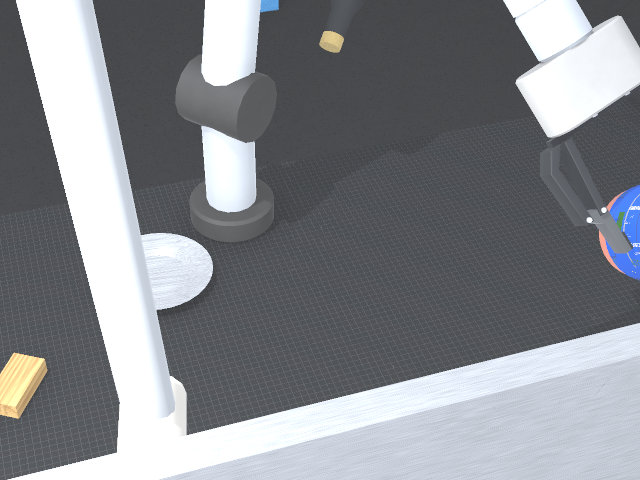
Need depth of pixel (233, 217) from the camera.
1.36 m or so.
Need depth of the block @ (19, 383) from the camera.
1.16 m or so.
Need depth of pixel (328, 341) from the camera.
1.24 m or so.
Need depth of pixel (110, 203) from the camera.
0.79 m or so.
